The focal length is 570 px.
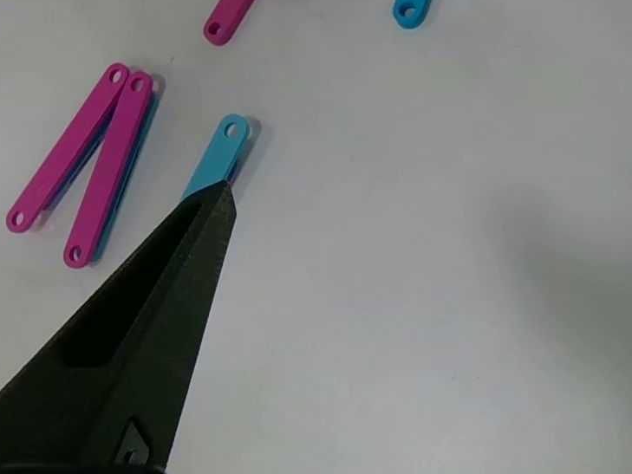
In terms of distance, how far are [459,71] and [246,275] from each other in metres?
0.164

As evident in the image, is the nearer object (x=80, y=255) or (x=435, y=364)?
(x=435, y=364)

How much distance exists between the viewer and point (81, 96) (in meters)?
0.413

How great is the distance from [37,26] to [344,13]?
24.8cm

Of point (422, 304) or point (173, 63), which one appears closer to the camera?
point (422, 304)

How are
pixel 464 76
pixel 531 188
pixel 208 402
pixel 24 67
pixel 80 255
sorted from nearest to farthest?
pixel 531 188
pixel 464 76
pixel 208 402
pixel 80 255
pixel 24 67

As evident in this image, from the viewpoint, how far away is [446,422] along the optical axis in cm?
26.5

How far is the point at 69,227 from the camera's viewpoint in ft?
1.293

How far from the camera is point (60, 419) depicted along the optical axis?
7.6 centimetres

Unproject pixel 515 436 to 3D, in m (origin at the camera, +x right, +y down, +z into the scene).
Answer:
(0.092, 0.092, 0.250)

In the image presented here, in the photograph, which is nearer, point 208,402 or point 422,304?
point 422,304

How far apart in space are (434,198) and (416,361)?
0.084 metres

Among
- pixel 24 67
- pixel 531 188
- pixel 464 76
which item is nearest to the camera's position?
pixel 531 188

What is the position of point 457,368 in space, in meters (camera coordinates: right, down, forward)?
(0.069, 0.064, 0.268)

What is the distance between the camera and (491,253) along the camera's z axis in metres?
0.271

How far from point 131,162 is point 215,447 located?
18.3 centimetres

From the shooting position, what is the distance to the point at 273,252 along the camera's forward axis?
0.324 metres

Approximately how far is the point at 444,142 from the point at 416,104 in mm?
28

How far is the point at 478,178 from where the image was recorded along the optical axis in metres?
0.281

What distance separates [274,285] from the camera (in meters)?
0.320

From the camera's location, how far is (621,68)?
26.0 cm

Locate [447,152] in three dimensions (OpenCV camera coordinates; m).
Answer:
(0.070, -0.045, 0.291)
